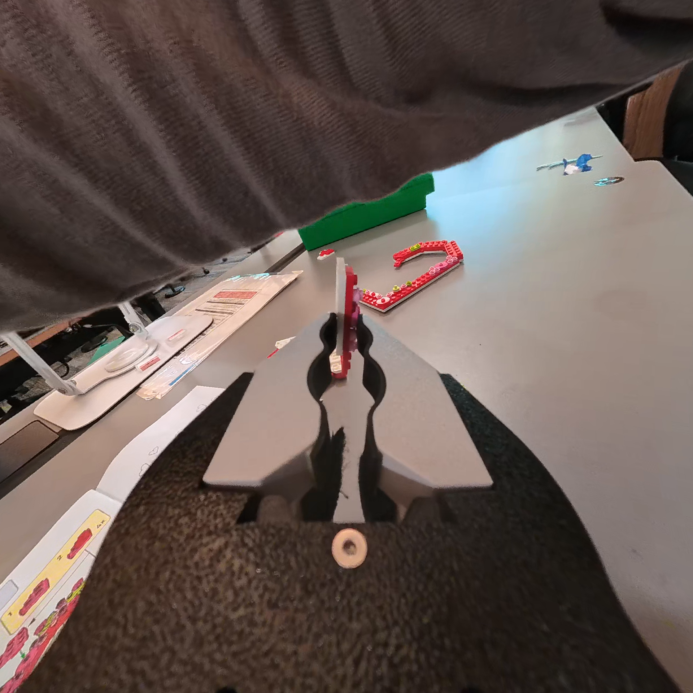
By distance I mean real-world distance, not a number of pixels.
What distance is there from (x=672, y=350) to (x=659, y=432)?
0.07 meters

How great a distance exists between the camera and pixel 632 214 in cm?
34.9

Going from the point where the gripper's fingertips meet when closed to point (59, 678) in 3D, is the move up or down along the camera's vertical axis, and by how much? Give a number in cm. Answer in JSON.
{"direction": "down", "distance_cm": 6.0}

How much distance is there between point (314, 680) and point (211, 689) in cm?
1.3

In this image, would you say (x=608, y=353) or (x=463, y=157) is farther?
(x=608, y=353)

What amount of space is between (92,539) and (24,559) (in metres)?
0.06

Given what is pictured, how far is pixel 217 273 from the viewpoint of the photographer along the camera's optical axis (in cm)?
378.1

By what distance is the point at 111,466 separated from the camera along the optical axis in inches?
10.16

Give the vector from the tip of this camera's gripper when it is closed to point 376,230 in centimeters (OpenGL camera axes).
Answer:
(6.1, 21.9, -43.7)

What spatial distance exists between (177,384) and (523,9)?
0.39 meters

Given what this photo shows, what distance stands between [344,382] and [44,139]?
22.6 centimetres

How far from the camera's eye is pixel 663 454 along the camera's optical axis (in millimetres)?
152

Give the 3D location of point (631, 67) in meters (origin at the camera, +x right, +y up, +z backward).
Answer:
(0.089, 0.087, -0.090)

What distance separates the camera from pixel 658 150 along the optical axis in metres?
1.14

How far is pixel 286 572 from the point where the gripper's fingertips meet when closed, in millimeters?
118

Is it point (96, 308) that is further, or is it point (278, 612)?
point (96, 308)

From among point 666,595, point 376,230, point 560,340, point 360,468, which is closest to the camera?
point 666,595

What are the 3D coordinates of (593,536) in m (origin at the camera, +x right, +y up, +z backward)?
(0.115, -0.089, -0.135)

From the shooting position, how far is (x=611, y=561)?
0.13 m

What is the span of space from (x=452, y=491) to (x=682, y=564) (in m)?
0.14

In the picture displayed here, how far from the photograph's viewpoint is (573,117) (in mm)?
1015

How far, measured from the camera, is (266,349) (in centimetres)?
35.2

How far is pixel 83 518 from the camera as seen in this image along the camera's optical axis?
0.23 metres

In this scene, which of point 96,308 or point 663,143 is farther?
point 663,143

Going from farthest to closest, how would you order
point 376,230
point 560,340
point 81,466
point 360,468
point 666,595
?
point 376,230
point 81,466
point 560,340
point 360,468
point 666,595

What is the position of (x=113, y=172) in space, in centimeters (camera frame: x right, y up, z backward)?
(-6.1, 4.6, -7.6)

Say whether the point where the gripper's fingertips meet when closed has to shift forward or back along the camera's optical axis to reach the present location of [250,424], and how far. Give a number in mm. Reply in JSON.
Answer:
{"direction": "back", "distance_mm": 75}
